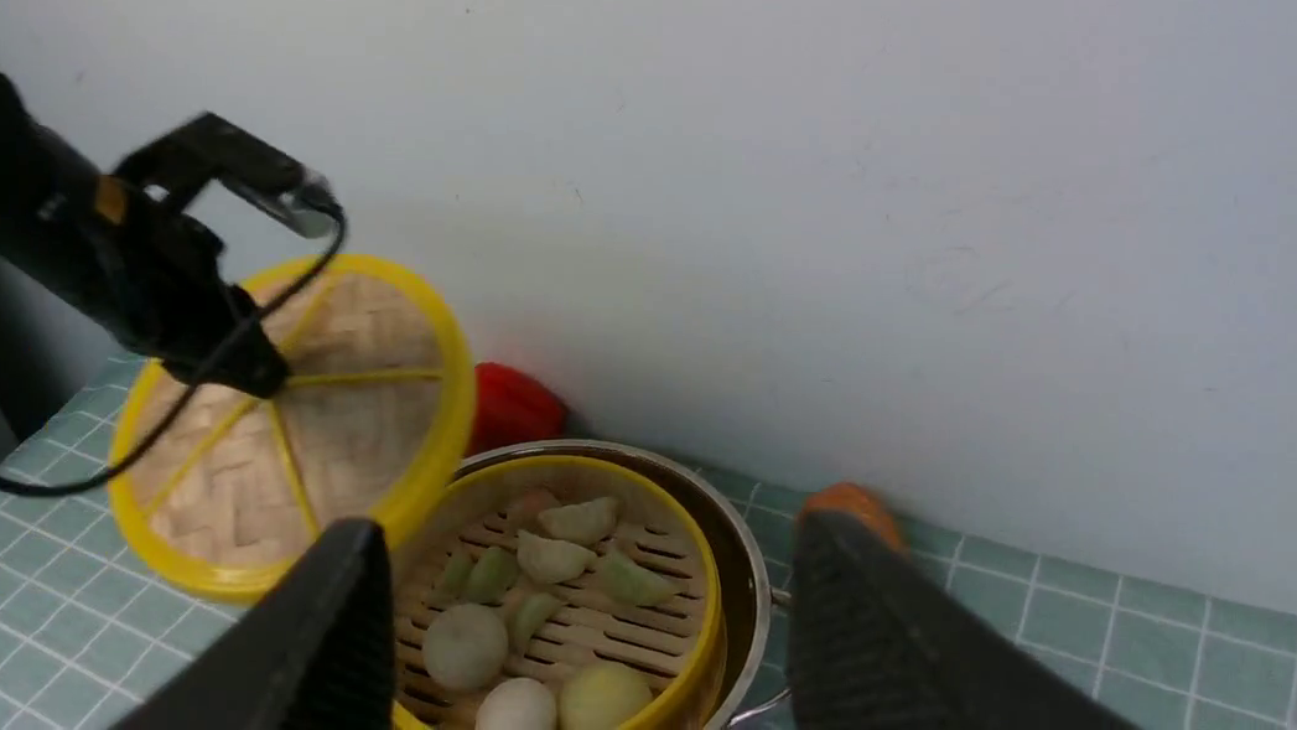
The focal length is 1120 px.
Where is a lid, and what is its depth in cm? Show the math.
Pixel: (262, 467)
Endpoints: (186, 587), (448, 311)
Size in pixels = √((448 − 186)² + (587 − 311)²) = 381 px
Actual size ≈ 19.3 cm
Depth = focal length × actual size ÷ size in pixels = 1120 × 19.3 ÷ 381 = 56.7 cm
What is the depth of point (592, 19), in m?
0.665
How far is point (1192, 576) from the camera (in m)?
0.695
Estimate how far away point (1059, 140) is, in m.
0.572
